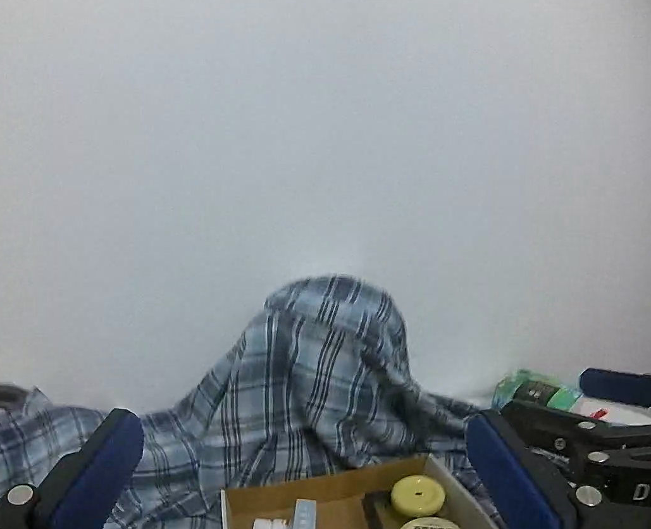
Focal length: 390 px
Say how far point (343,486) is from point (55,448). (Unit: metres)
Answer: 0.313m
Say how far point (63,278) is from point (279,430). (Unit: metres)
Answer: 0.324m
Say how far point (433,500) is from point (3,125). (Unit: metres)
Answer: 0.680m
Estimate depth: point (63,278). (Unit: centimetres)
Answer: 40.7cm
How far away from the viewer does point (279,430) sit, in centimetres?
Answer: 36.0cm
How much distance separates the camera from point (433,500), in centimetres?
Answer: 33.9cm
